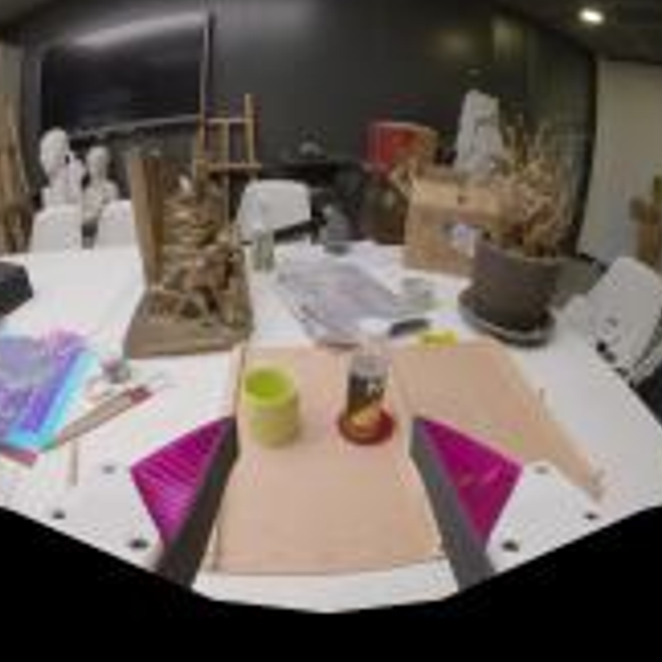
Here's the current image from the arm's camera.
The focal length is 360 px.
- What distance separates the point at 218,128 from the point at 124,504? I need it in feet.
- 8.6 feet.
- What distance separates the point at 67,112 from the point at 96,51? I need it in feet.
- 1.7 feet.
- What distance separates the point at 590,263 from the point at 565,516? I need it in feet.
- 14.9 feet.
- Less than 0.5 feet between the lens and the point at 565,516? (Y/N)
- Y.
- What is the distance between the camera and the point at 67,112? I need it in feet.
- 5.6 feet.
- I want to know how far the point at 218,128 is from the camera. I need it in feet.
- 7.0 feet.
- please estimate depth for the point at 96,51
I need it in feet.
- 5.0 feet.
